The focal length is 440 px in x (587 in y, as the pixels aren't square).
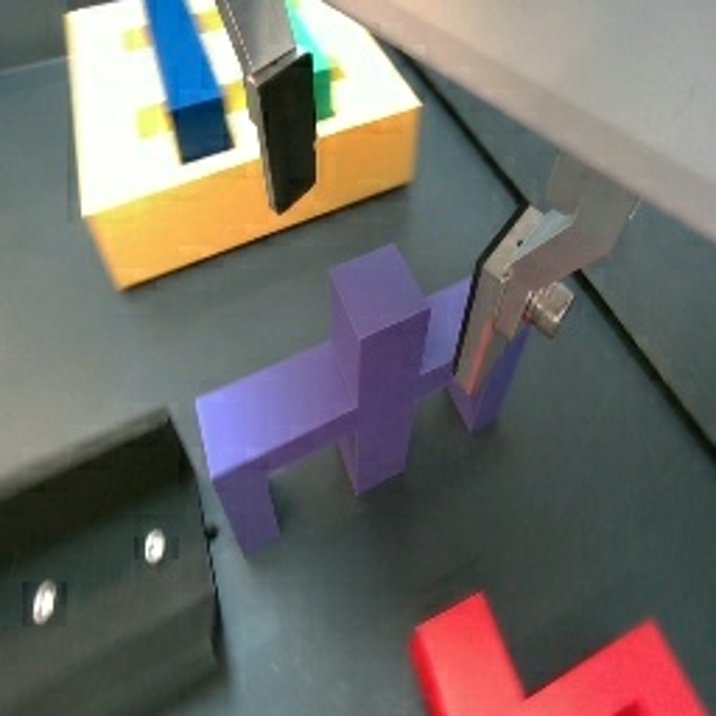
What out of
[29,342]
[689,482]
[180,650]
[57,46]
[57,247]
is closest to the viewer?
[180,650]

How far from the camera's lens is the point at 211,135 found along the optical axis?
28.1 cm

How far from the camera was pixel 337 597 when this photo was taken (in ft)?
0.697

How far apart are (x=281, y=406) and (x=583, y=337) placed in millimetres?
213

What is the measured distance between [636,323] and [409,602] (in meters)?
0.198

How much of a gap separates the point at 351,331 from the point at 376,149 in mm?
191

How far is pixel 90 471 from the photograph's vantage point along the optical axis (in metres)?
0.199

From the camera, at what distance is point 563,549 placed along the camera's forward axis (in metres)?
0.224

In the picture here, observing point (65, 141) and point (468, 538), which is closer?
point (468, 538)

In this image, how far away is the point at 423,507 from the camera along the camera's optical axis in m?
0.234

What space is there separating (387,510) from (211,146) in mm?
206

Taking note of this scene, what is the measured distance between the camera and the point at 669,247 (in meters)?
0.268

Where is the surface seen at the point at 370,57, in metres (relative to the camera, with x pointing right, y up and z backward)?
(0.016, 0.180, -0.346)

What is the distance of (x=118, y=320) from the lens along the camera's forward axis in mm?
291

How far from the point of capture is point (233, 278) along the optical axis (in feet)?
1.016

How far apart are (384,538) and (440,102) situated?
1.071 feet

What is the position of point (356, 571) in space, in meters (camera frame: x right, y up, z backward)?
(0.003, -0.081, -0.218)

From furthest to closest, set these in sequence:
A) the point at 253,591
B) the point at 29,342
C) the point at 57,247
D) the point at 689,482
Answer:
the point at 57,247 → the point at 29,342 → the point at 689,482 → the point at 253,591

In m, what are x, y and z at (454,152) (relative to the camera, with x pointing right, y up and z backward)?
(0.091, 0.135, -0.381)

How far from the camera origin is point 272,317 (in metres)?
0.293

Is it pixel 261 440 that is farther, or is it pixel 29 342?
pixel 29 342

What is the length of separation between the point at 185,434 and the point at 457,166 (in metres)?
0.271

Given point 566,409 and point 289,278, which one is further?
point 289,278
